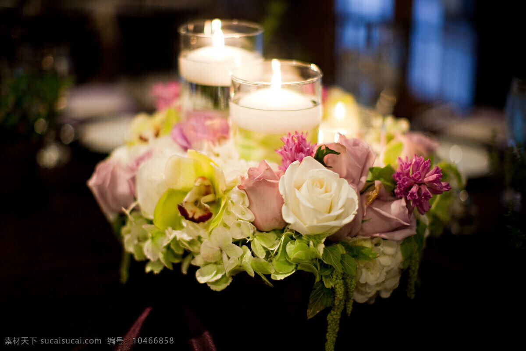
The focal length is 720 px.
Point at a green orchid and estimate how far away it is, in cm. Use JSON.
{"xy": [185, 184], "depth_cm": 62.2}
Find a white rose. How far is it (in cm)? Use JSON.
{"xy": [316, 198], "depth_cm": 56.5}
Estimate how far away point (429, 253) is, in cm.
80.1
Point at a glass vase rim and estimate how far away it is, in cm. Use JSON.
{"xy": [282, 62], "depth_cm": 69.7}
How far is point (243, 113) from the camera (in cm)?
65.2
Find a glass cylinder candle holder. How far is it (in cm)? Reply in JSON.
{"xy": [274, 106], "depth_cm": 64.7}
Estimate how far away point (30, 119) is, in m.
0.904
